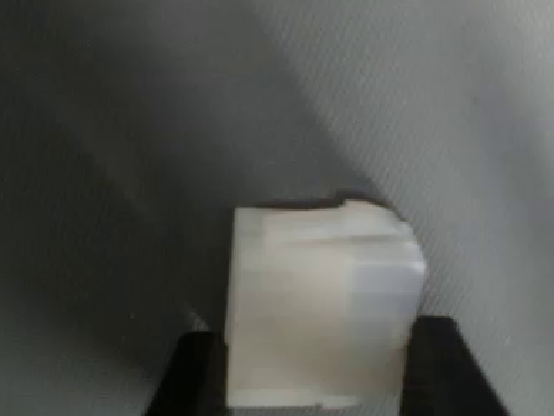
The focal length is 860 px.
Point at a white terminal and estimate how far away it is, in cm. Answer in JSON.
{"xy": [326, 281], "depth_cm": 11.2}
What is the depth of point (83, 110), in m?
0.107
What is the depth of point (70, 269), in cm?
11.8
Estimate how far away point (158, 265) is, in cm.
11.8
